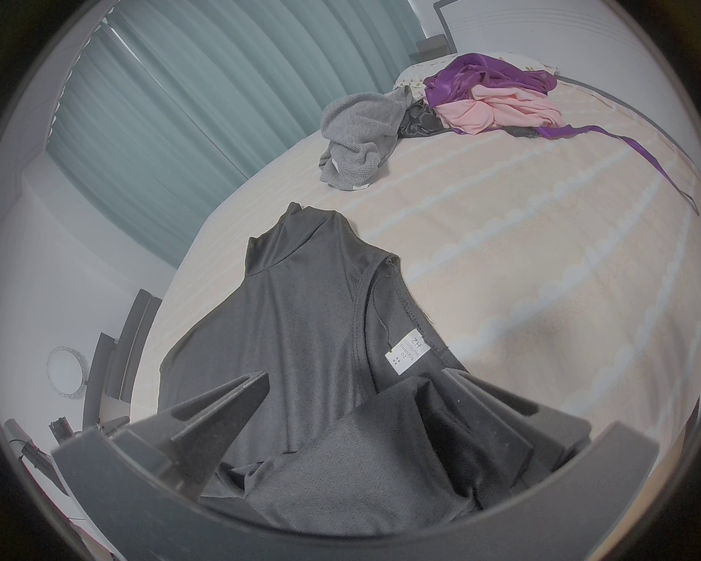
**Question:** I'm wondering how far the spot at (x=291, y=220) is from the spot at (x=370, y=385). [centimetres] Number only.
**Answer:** 28.0

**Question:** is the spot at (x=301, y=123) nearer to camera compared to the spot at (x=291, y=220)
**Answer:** No

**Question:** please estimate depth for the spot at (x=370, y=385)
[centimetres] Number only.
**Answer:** 13.1

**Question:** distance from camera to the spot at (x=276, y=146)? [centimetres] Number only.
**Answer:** 117.6

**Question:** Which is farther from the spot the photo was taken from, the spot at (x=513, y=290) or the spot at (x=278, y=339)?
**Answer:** spot at (x=278, y=339)

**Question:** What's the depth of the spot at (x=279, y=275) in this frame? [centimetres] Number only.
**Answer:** 25.6

